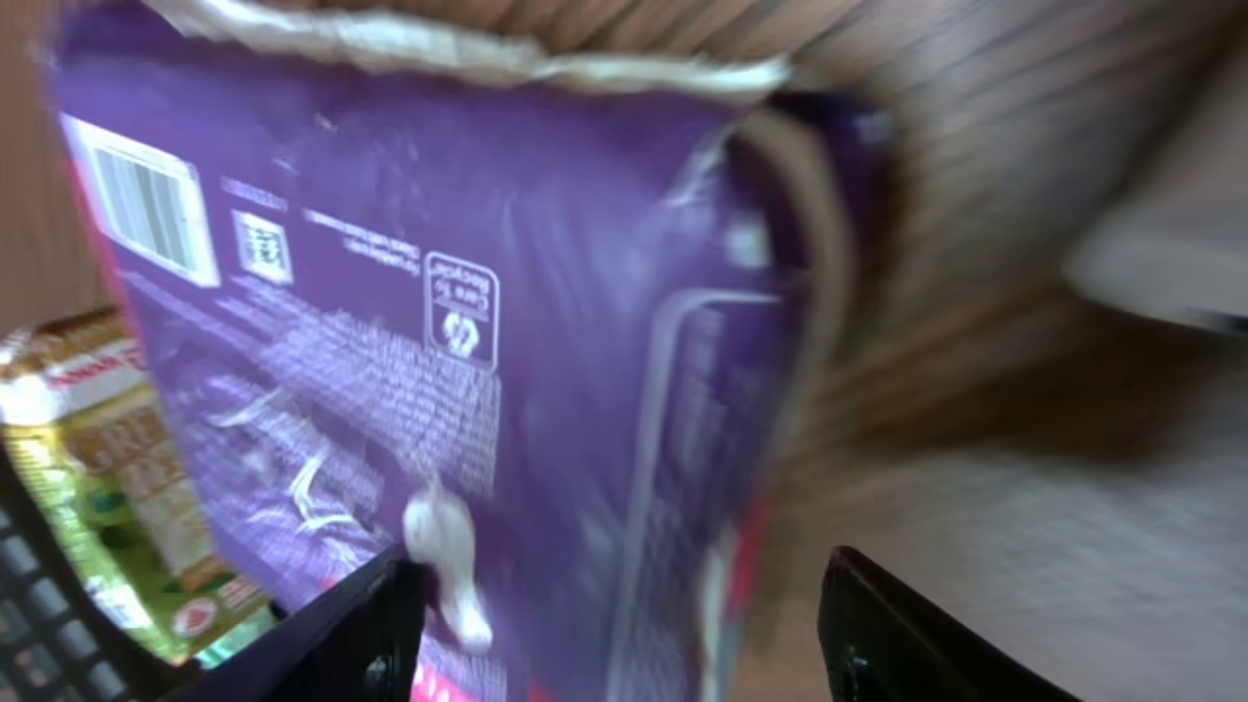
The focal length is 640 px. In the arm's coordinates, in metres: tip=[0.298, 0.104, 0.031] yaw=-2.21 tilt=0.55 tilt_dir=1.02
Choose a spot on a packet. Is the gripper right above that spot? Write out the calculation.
Packet: pixel (88, 447)
Spot straight below the gripper: (728, 439)
Offset right in the picture ~ -0.216 m
Offset up in the picture ~ -0.057 m
Picture right, in the arm's axes = (cos(yaw), sin(yaw)) = (cos(-2.21), sin(-2.21)) = (-0.597, -0.803)
Picture up, in the arm's axes = (-sin(yaw), cos(yaw)) = (0.803, -0.597)
Move = offset right * picture right + offset up * picture up = -0.216 * (-0.597, -0.803) + (-0.057) * (0.803, -0.597) = (0.083, 0.207) m
Target = tip + move = (0.298, 0.104) + (0.083, 0.207) = (0.381, 0.311) m
Length of the move = sqrt(0.083**2 + 0.207**2) = 0.223 m
Lined up (within 0.02 m)? 0.223 >= 0.02, so no
